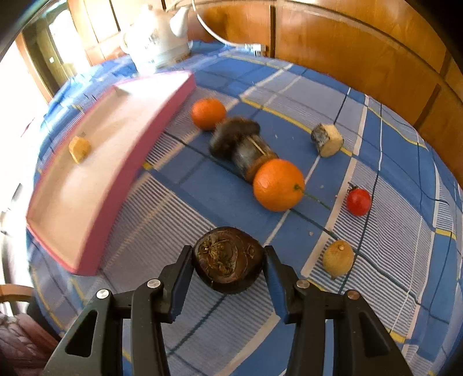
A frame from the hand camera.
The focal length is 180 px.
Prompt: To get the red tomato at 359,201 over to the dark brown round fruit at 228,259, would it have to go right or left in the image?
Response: left

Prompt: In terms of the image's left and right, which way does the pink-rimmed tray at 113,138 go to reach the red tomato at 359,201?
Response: right

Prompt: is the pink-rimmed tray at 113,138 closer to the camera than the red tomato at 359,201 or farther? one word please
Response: farther

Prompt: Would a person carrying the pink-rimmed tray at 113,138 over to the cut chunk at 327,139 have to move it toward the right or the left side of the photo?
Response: right

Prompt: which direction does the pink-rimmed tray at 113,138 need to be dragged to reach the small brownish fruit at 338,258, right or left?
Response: right

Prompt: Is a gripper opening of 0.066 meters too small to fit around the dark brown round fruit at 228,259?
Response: no

